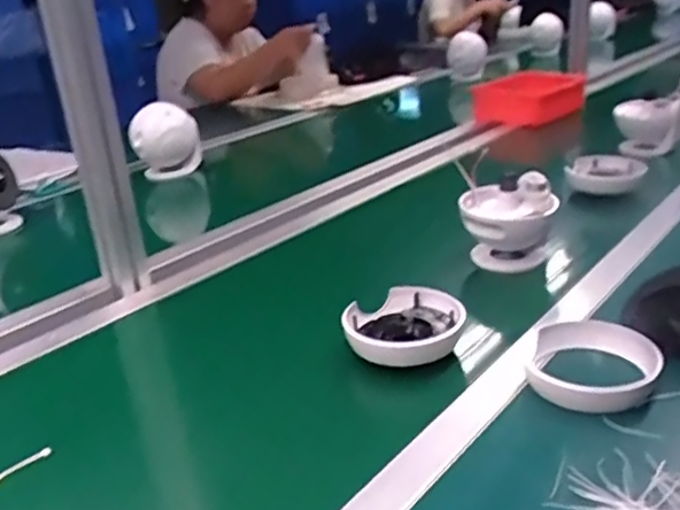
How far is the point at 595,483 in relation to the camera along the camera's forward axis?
1.634 feet

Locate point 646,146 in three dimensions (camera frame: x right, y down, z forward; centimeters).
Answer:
(55.8, -19.8, 125.0)

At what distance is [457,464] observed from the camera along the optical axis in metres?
0.527

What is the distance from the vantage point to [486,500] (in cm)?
49.8

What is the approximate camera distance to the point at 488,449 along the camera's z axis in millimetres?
543

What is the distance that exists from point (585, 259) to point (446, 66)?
3.707ft

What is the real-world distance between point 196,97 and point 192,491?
1.329 m

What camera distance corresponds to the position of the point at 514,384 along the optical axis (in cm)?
60.9

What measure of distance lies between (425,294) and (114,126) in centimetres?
39.4

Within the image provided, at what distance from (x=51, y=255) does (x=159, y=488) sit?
1.485ft

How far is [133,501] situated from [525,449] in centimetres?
66.2

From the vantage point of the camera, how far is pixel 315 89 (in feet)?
6.789

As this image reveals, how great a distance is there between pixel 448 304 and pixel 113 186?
411 millimetres

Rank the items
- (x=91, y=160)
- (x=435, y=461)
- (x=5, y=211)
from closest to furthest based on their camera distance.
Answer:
1. (x=435, y=461)
2. (x=91, y=160)
3. (x=5, y=211)

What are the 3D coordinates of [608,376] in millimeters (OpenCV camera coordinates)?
(258, 117, 662)

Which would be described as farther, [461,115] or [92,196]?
[461,115]

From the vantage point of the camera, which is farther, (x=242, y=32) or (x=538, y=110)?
(x=242, y=32)

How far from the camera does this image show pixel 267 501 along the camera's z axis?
1.002m

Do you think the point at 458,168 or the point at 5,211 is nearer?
the point at 458,168

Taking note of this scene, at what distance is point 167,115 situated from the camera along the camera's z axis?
1324 mm

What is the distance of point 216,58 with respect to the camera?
2076mm

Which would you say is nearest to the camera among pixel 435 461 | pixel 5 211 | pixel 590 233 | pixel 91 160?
pixel 435 461

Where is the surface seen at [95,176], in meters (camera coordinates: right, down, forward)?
(-0.278, -0.090, 0.816)
